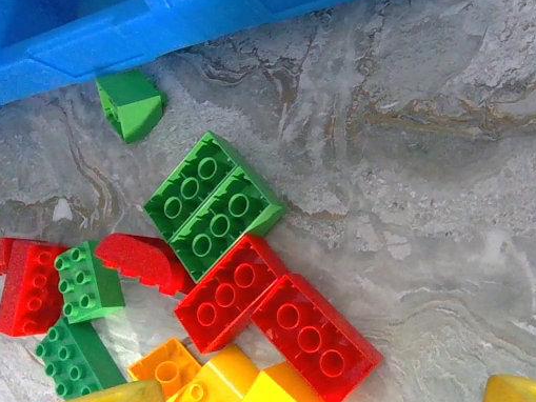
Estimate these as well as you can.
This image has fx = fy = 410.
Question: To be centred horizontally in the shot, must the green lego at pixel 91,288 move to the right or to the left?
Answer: right

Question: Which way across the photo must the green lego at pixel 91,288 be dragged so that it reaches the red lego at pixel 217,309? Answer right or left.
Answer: right

